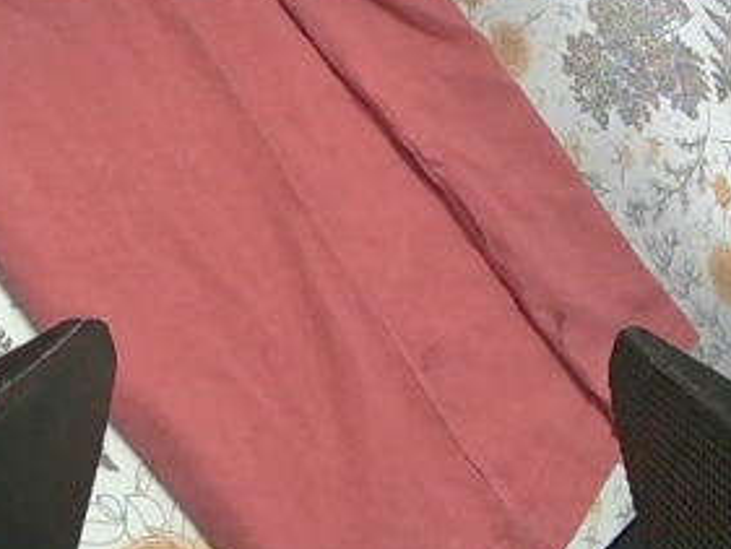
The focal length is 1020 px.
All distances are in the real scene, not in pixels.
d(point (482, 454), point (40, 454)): 36.1 cm
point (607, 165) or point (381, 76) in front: point (381, 76)
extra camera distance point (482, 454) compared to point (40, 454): 34.4 cm
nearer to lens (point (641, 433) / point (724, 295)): point (641, 433)
